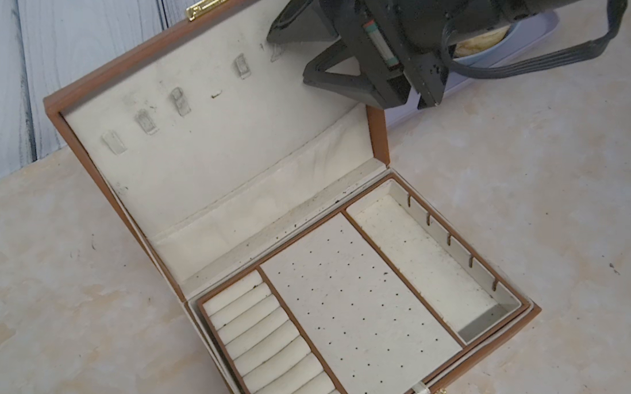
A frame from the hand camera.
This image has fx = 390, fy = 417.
> How far off is point (238, 170) from whoever took this picture, in cm?
32.3 cm
> How far off is point (197, 143) from whoever took this picture, in cm?
29.3 cm
> How far off is point (388, 32) from whoever took this picture, in cm?
22.3 cm
> How far off is point (108, 180) from whoever took this picture, in cm?
26.2 cm
